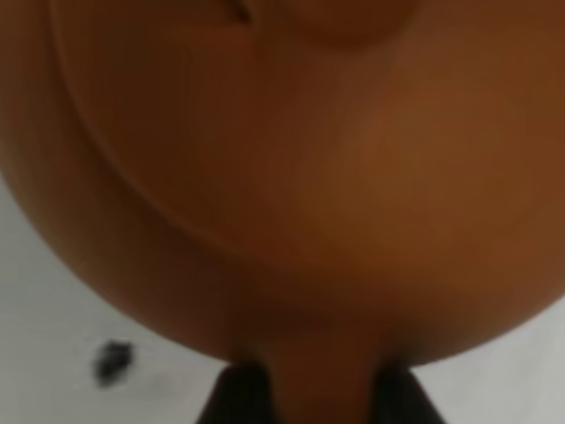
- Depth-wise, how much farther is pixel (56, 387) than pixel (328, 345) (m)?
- approximately 0.157 metres
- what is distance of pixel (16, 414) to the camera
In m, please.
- approximately 0.259 metres
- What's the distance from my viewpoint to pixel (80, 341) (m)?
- approximately 0.254 metres
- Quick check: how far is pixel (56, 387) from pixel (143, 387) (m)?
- approximately 0.022 metres
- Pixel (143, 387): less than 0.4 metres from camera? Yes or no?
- yes
